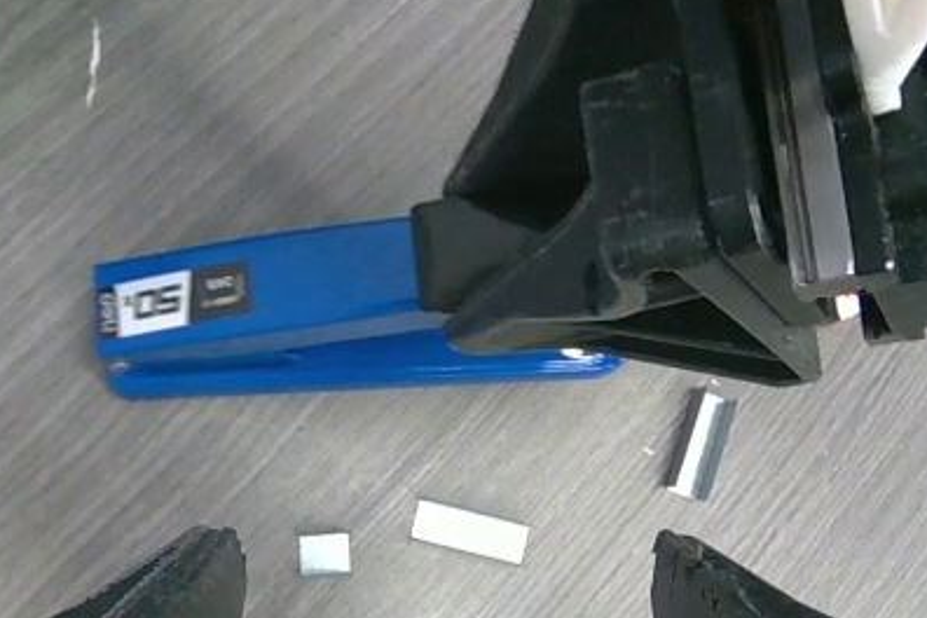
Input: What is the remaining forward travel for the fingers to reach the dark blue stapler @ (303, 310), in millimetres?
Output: 76
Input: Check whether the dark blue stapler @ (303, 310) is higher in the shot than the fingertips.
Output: yes
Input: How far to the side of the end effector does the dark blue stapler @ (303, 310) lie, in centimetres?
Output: left: 3.3
